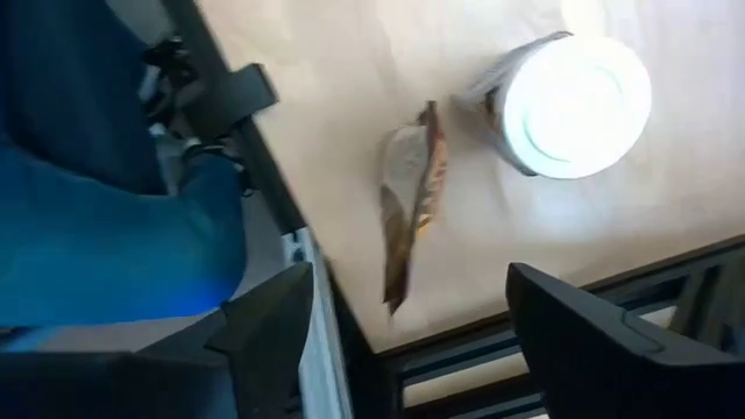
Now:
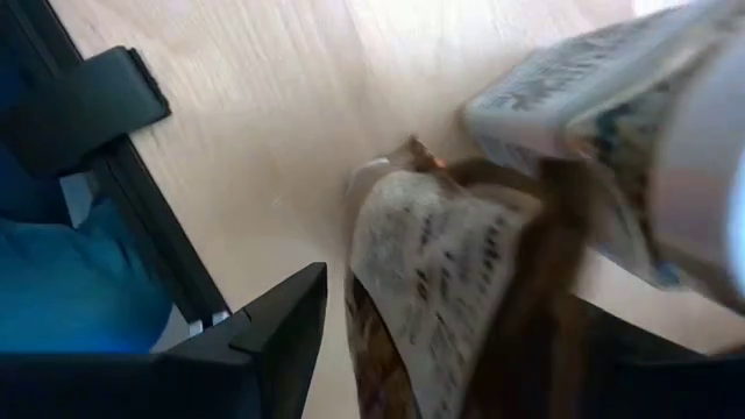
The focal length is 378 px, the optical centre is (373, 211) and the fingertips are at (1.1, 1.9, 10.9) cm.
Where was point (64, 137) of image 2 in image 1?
[218, 116]
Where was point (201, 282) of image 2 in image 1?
[289, 208]
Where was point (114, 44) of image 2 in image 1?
[248, 61]
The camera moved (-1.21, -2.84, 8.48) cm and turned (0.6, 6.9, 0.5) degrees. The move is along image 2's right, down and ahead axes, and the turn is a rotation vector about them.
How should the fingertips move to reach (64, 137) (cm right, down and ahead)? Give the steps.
Match in image 1: (218, 116)
Lens distortion: small
With the camera's turn undone = (218, 116) rotated by (-0.6, -6.9, -0.5) degrees = (161, 116)
Shift in x = 161 - 64 = 97 px
Pixels from centre = 161 - 373 = -212 px
Depth = (focal length × move right - pixels from centre × move ahead) / shift = (378 × (-1.21) - (-212) × 8.48) / 97 = (-457.38 - (-1797.76)) / 97 = 1340.38 / 97 = 13.8 cm
Right of the camera ≈ -11.5 cm
Down from the camera ≈ -2.7 cm
From the fingertips = (right, down, depth) - fingertips = (-11.5, -2.7, 13.8) - (1.1, 1.9, 10.9) = (-12.6, -4.6, 2.9) cm
Is that point where the fingertips would close? no
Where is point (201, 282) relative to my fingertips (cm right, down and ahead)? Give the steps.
Match in image 1: (289, 208)
Lens distortion: small
With the camera's turn undone = (289, 208) rotated by (-0.6, -6.9, -0.5) degrees = (240, 213)
Shift in y = 213 - 282 = -69 px
Pixels from centre = 213 - 211 = 2 px
Depth = (focal length × move down - pixels from centre × move ahead) / shift = (378 × (-2.84) - 2 × 8.48) / (-69) = (-1073.52 - 16.96) / (-69) = -1090.48 / (-69) = 15.8 cm
Right of the camera = (x - centre x) × depth / focal length = (201 - 373) × 15.8 / 378 = -7.2 cm
Down from the camera = (y - centre y) × depth / focal length = (282 - 211) × 15.8 / 378 = 3.0 cm
From the fingertips = (right, down, depth) - fingertips = (-7.2, 3.0, 15.8) - (1.1, 1.9, 10.9) = (-8.3, 1.1, 4.9) cm
Is that point where the fingertips would close? no
